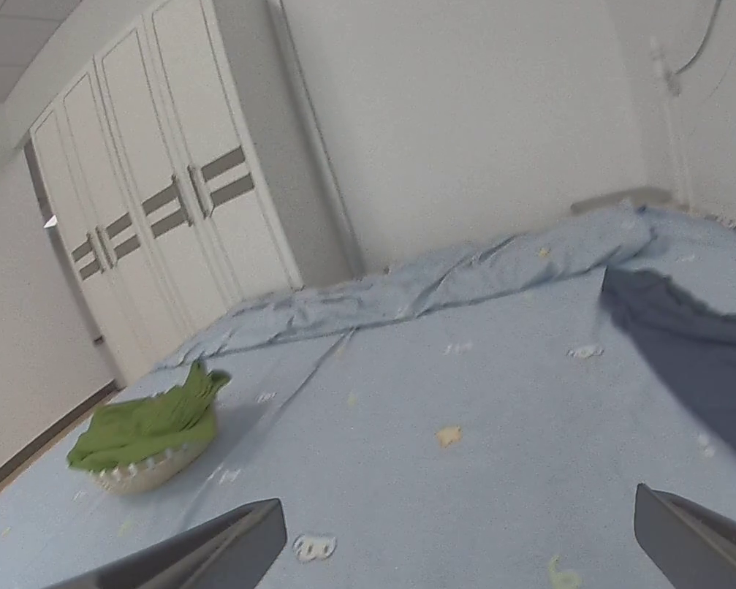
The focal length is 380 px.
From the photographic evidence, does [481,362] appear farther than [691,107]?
No

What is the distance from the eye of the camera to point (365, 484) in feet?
1.343

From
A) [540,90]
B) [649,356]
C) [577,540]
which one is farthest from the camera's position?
[540,90]

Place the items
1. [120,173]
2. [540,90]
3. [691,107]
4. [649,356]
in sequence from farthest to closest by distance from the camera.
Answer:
[120,173]
[540,90]
[691,107]
[649,356]

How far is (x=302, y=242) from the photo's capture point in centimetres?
171.5

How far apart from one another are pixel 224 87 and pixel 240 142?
24.9 cm

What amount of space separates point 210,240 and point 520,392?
5.361 ft

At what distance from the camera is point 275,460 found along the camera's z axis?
1.706 ft

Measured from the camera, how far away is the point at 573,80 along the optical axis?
146.6 cm

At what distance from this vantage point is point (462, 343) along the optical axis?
2.193ft

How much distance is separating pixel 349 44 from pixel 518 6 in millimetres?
839

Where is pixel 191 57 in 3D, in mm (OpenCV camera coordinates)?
(-801, -1016, 1476)

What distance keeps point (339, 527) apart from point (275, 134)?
5.574 feet

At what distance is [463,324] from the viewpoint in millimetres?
744

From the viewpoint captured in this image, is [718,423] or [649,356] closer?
[718,423]

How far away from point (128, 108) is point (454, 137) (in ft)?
5.272

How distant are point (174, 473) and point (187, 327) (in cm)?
157.4

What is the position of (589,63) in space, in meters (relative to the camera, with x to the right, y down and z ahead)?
(0.973, -1.107, 1.411)

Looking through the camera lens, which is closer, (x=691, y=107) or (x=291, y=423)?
(x=291, y=423)

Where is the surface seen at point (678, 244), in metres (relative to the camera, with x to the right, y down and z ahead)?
(0.725, -0.132, 0.704)

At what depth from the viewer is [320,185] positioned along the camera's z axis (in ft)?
6.526

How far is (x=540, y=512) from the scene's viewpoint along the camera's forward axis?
0.909ft

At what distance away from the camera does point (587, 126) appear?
1505 mm
